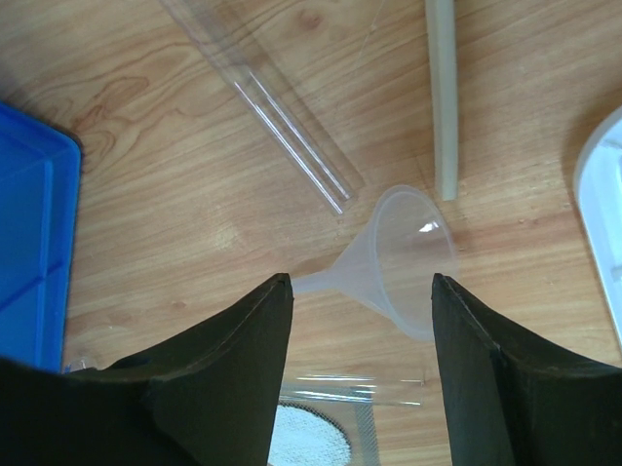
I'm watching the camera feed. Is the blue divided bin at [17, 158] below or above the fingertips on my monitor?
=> Above
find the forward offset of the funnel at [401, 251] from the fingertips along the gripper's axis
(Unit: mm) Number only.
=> 39
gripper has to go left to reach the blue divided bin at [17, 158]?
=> Yes
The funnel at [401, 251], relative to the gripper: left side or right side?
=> right
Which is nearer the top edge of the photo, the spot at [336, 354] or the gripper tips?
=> The gripper tips
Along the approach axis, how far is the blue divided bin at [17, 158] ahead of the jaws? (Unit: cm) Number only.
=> 5.9
